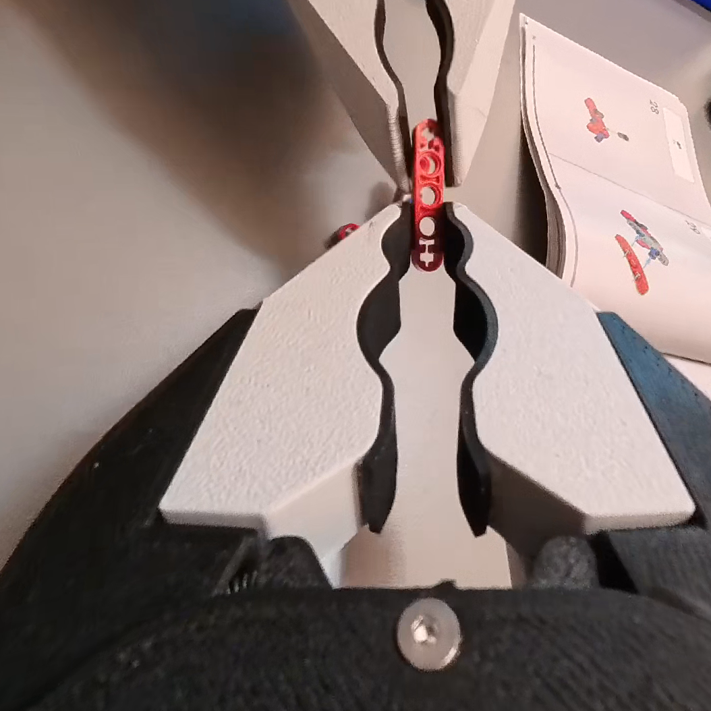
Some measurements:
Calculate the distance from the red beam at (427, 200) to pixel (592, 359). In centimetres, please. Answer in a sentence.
The Euclidean distance from the red beam at (427, 200) to pixel (592, 359) measures 6.8 cm.
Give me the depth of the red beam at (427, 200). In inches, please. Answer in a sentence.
The red beam at (427, 200) sits 5.2 in from the camera.
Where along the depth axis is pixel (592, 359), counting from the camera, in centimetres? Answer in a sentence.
From where the picture was taken, pixel (592, 359) is about 8.2 cm away.
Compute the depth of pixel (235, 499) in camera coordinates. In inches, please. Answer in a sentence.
The estimated depth of pixel (235, 499) from the camera is 2.8 in.
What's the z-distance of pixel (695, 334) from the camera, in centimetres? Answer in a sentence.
Pixel (695, 334) is at a depth of 21.5 cm.
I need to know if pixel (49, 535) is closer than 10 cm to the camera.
yes
